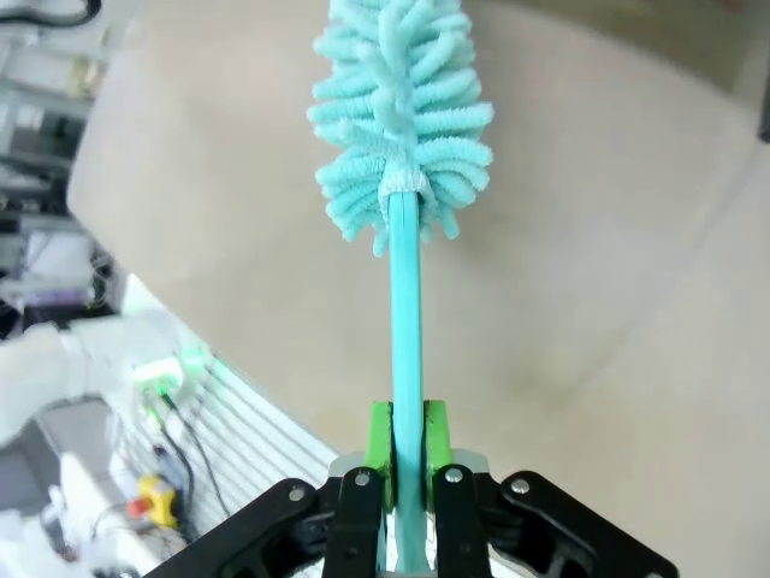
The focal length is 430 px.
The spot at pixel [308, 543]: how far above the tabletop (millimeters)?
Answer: 239 mm.
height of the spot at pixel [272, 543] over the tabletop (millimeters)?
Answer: 249 mm.
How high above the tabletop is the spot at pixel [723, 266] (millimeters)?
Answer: 0 mm.
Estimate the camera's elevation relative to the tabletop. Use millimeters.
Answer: 316 mm.
